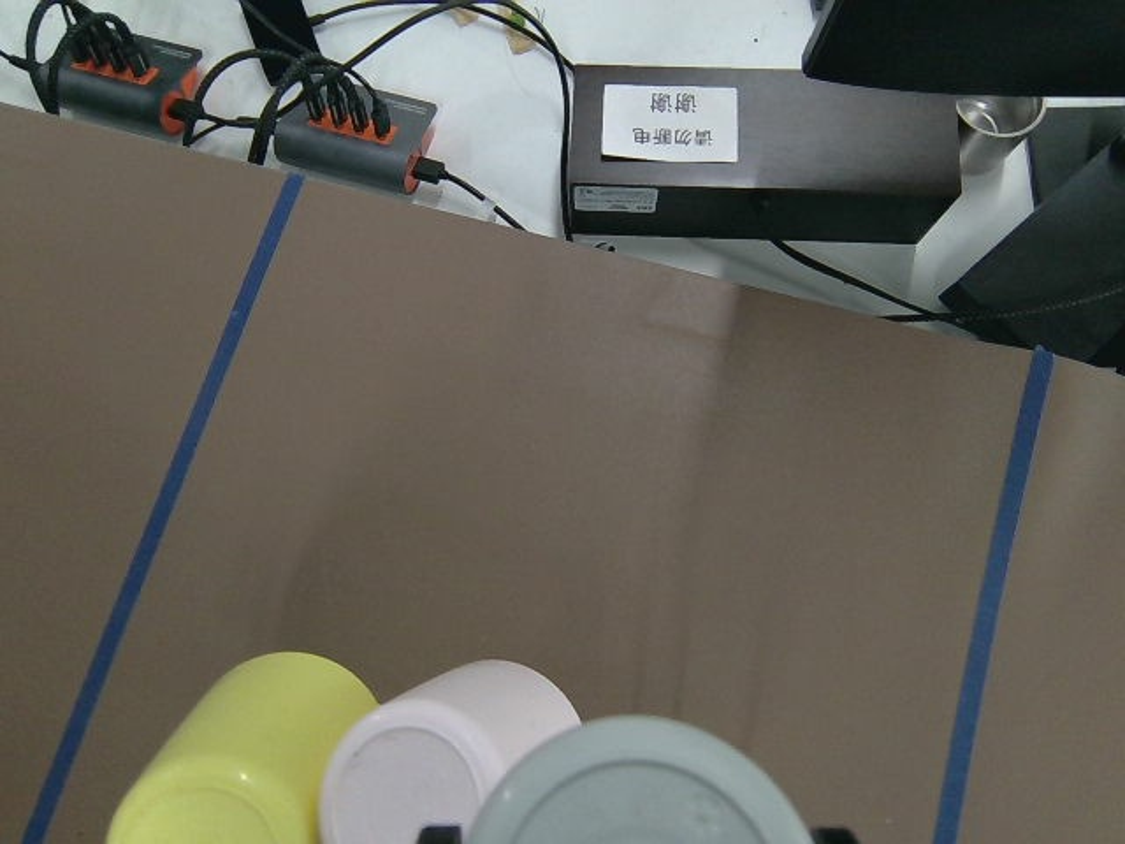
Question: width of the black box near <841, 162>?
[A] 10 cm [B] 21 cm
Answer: [A]

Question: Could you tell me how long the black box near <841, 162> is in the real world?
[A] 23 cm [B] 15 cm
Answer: [A]

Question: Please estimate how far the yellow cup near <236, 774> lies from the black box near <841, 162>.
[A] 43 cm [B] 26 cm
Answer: [A]

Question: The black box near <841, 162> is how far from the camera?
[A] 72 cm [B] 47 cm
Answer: [B]

